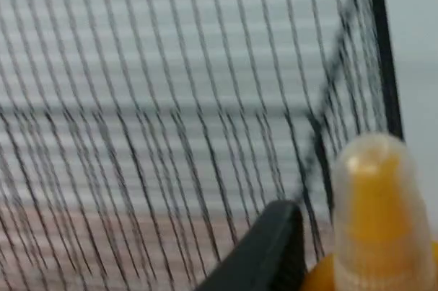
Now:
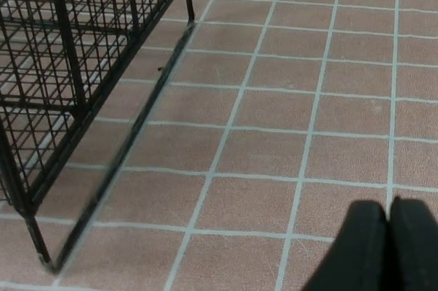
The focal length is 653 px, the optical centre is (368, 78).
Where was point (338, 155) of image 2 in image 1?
out of view
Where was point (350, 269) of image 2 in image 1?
on the gripper
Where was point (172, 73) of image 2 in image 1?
out of view
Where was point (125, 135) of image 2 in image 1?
out of view
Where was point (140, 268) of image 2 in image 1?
out of view
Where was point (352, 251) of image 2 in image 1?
on the gripper
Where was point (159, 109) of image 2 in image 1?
out of view
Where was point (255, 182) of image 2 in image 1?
out of view
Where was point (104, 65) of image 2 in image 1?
out of view
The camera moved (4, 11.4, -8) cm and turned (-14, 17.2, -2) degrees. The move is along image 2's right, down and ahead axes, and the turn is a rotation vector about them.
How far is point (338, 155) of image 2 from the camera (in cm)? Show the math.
Match in image 1: out of view, so can't triangulate
Depth ≈ 37.3 cm
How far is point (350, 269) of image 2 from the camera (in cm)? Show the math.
Match in image 1: it moves with the camera, so can't triangulate
Depth ≈ 8.9 cm
